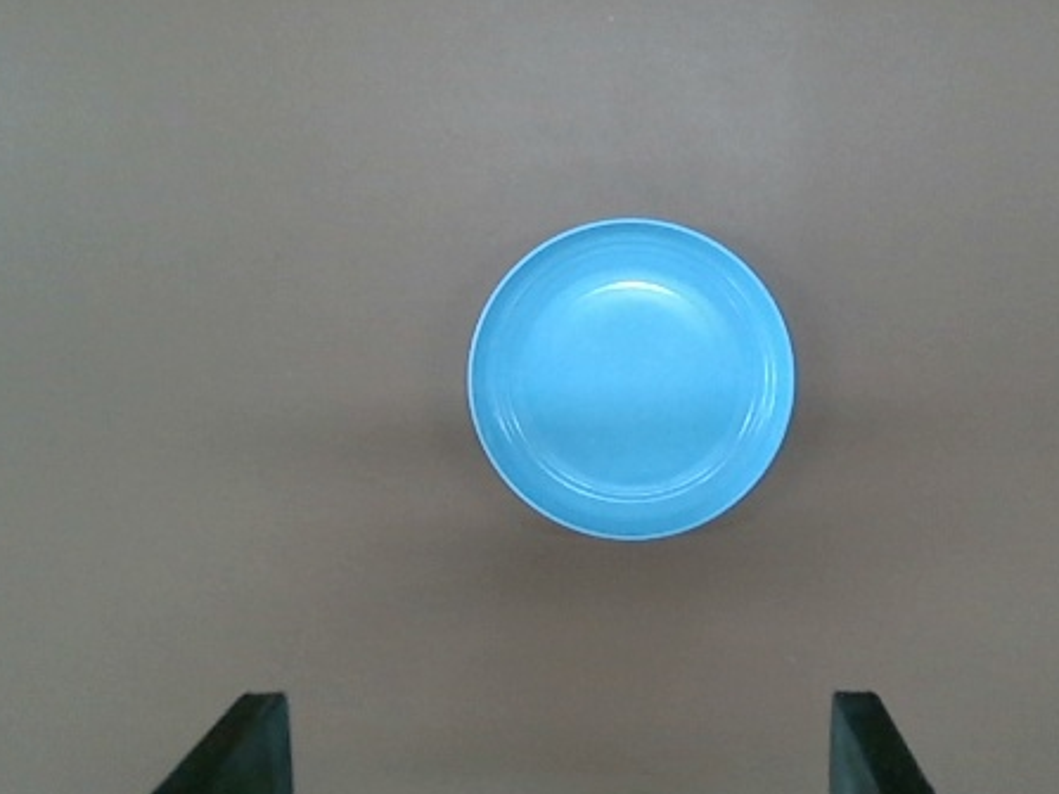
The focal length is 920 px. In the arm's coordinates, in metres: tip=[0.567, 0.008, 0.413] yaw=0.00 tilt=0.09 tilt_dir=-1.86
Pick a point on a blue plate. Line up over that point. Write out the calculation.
Blue plate: at (631, 354)
Spot straight below the gripper: (621, 350)
Offset right in the picture: about 0.007 m
Offset up in the picture: about -0.002 m
Picture right, in the arm's axes = (cos(yaw), sin(yaw)) = (cos(0.00), sin(0.00)) = (1.000, 0.000)
Picture up, in the arm's axes = (-sin(yaw), cos(yaw)) = (0.000, 1.000)
Move = offset right * picture right + offset up * picture up = 0.007 * (1.000, 0.000) + (-0.002) * (0.000, 1.000) = (0.007, -0.002) m
Target = tip + move = (0.567, 0.008) + (0.007, -0.002) = (0.574, 0.006) m
Length of the move = sqrt(0.007^2 + (-0.002)^2) = 0.007 m
Lined up to begin with (within 0.02 m)? 0.007 < 0.02, so yes
